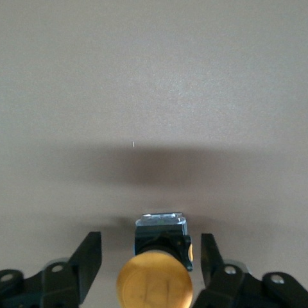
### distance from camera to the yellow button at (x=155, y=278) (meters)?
roughly 0.118 meters

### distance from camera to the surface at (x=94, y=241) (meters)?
roughly 0.145 meters

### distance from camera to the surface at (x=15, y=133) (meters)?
roughly 0.201 meters

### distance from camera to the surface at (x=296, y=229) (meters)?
roughly 0.188 meters

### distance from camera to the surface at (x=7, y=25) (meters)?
roughly 0.194 meters

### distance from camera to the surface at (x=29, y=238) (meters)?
roughly 0.207 meters

